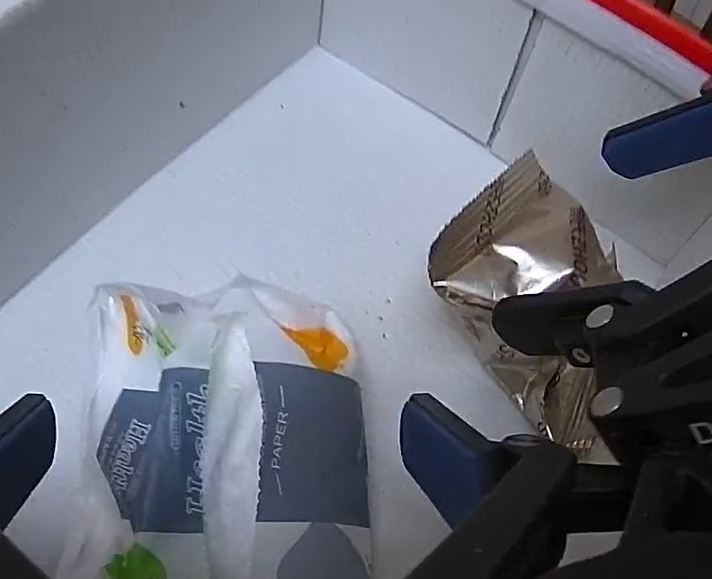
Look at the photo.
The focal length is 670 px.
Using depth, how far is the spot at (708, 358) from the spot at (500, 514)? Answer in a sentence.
The spot at (708, 358) and the spot at (500, 514) sit about 54mm from each other.
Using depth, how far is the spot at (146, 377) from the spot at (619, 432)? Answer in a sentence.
The spot at (146, 377) and the spot at (619, 432) sit about 128mm from each other.
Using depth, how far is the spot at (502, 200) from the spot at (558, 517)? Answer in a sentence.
The spot at (502, 200) and the spot at (558, 517) sit about 157mm from each other.
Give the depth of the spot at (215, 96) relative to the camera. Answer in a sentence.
From the lens, the spot at (215, 96) is about 270mm away.
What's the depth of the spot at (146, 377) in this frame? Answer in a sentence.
The distance from the camera to the spot at (146, 377) comes out to 185mm.
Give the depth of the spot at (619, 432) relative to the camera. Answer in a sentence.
The scene depth at the spot at (619, 432) is 119mm.
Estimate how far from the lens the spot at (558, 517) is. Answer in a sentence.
Judging by eye, the spot at (558, 517) is 90mm from the camera.
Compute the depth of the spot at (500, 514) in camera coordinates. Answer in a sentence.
The camera sees the spot at (500, 514) at a depth of 83mm.
